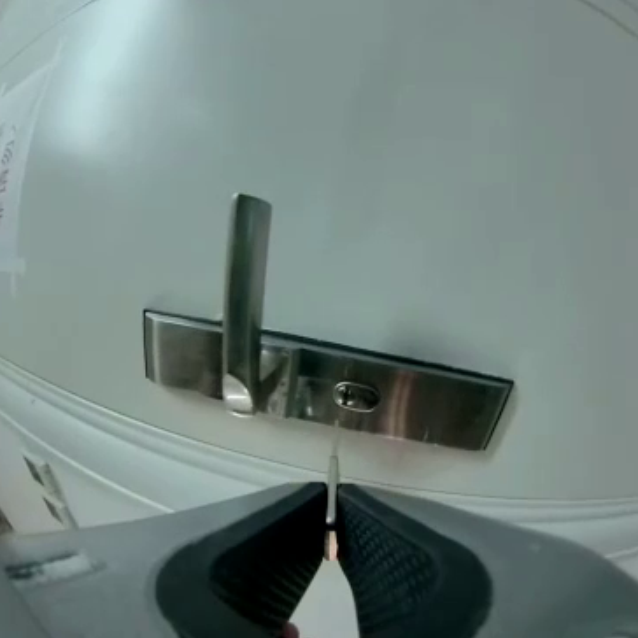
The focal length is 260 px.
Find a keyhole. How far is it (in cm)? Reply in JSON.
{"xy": [354, 396], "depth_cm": 19.7}
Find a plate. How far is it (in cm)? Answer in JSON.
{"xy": [446, 409], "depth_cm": 19.3}
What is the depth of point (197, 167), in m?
0.17
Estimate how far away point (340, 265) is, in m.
0.18
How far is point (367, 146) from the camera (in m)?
0.15
